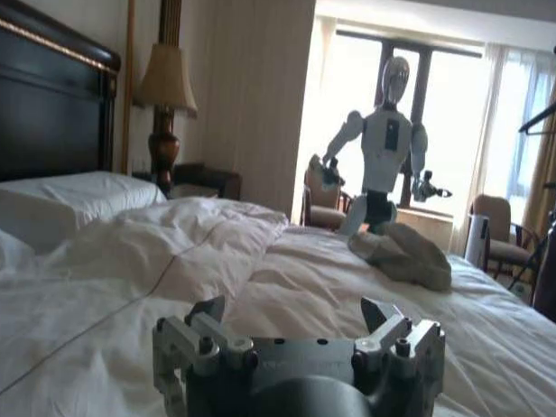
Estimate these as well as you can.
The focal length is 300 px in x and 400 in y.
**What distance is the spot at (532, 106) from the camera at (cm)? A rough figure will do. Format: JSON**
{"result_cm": 407}

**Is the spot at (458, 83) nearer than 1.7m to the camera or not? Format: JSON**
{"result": false}

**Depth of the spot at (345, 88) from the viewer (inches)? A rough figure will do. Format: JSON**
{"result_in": 170}

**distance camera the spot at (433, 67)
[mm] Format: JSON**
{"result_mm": 4294}

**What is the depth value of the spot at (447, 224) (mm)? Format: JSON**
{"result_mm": 4329}

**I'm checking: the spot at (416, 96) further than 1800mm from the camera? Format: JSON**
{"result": true}

